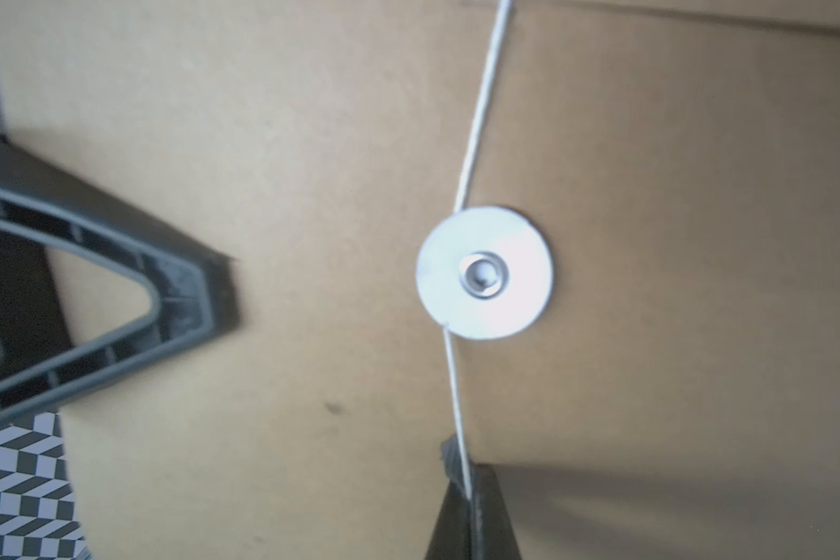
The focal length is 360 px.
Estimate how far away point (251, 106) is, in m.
0.080
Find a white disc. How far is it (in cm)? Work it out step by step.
Position in the image: (485, 258)
Edge pixels: (416, 273), (552, 273)
Size in pixels = 552 − 416 = 136 px
Real size ≈ 2.9 cm
Distance from the camera = focal length × real size / size in pixels = 360 × 2.9 / 136 = 7.7 cm
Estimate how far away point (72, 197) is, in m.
0.084
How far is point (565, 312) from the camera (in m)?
0.080
